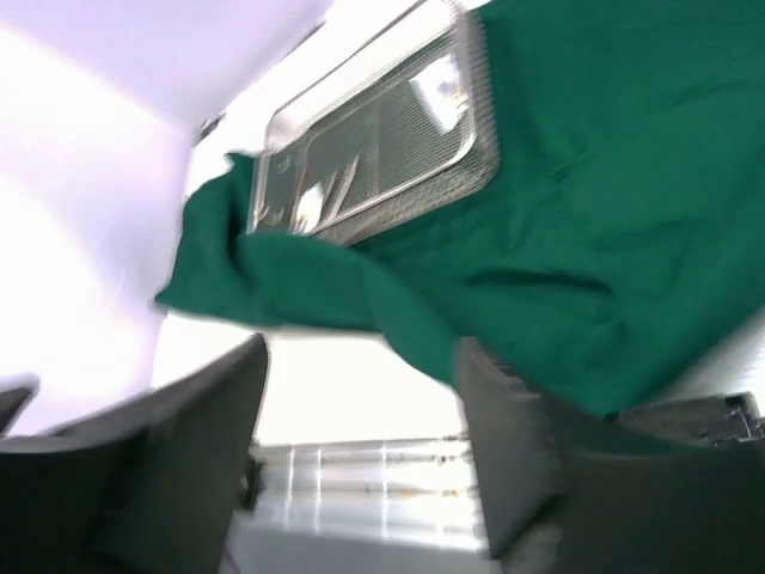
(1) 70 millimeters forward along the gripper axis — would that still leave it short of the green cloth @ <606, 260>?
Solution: Yes
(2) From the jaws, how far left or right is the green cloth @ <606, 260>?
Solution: About 18.5 centimeters to the right, I think.
